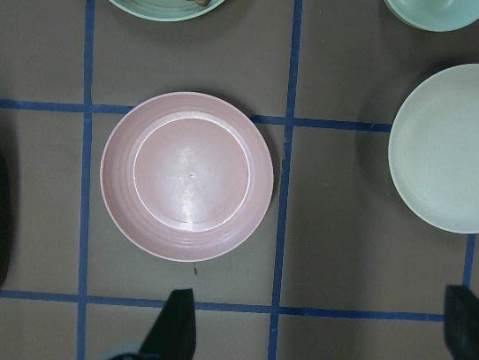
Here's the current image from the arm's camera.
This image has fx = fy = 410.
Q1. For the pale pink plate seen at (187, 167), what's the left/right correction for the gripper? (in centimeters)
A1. left: 13.5

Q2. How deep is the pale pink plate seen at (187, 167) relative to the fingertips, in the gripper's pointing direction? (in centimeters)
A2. 34.5

